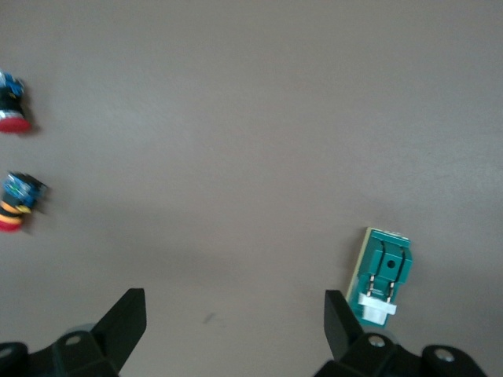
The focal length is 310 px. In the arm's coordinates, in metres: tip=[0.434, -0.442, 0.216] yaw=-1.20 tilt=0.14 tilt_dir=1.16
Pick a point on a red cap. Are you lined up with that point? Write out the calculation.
Red cap: at (9, 125)
Going straight down, the gripper lands at: (264, 242)
Gap right in the image ≈ -0.331 m
Gap up in the image ≈ 0.160 m
Image right, in the arm's axes = (cos(yaw), sin(yaw)) = (cos(-1.20), sin(-1.20)) = (0.362, -0.932)
Image up, in the arm's axes = (-sin(yaw), cos(yaw)) = (0.932, 0.362)
Move = gap right * image right + gap up * image up = -0.331 * (0.362, -0.932) + 0.160 * (0.932, 0.362) = (0.029, 0.366) m
New position = tip + move = (0.434, -0.442) + (0.029, 0.366) = (0.463, -0.076) m
Distance to move = sqrt(0.029^2 + 0.366^2) = 0.367 m
Lined up (within 0.02 m)? 0.367 >= 0.02, so no
